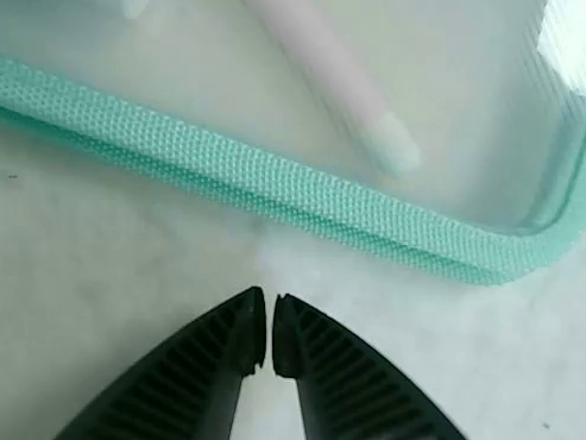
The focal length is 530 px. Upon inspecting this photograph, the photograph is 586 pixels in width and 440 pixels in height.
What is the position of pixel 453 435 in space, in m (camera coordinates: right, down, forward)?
(0.027, 0.036, 0.087)

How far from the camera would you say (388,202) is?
155 mm

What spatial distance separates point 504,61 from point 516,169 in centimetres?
3.5

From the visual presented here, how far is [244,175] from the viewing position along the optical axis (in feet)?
0.50

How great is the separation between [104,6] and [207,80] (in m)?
0.04

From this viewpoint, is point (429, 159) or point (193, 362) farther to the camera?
point (429, 159)

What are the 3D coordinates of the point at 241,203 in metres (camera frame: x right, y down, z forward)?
(-0.015, -0.005, 0.158)

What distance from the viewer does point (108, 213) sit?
0.15m

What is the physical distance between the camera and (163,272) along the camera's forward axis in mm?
157

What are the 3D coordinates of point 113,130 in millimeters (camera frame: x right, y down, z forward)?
(-49, -24, 150)

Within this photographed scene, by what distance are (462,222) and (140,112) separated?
0.318 ft

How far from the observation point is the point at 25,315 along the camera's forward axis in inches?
5.97

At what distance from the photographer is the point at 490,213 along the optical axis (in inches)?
6.56

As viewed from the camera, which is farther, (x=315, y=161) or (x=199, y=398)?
(x=315, y=161)

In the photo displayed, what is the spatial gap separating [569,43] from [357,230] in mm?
94

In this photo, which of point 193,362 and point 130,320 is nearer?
point 193,362

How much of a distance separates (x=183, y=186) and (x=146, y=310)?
0.04 metres

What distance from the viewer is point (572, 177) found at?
0.17 metres

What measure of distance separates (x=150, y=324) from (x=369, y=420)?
0.08 metres

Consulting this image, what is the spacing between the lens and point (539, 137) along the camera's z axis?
0.17 metres

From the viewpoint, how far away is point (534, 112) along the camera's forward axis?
0.17 meters
